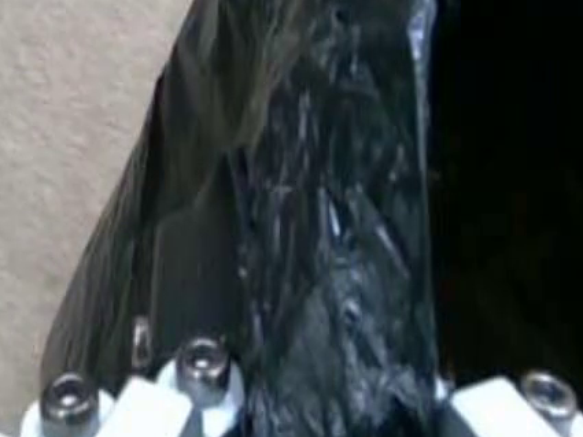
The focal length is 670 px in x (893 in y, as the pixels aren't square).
Query: Which lies at a shorter distance from the camera: the spot at [368, 410] or the spot at [29, 171]? Tell me briefly.
Result: Closer: the spot at [368, 410]
Query: What depth does the camera see the spot at [14, 45] at? Roughly is fine. Tell me briefly.
Result: Depth: 16 in.
Query: Is the spot at [50, 236] at a shallower depth than the spot at [287, 389]? (yes/no)
Result: no
Query: Need depth of the spot at [26, 147] from the camera. Roughly is fine. Tell me briefly.
Result: Looks like 15 in.
Query: Report the point-to-point distance between the spot at [14, 45] and the spot at [26, 147]. Roughly is fine. Tell me briefly.
Result: Roughly 2 in in a straight line.
Query: distance camera the spot at [133, 41]
Roughly is fine. Tell me briefly.
Result: Estimated at 17 in.
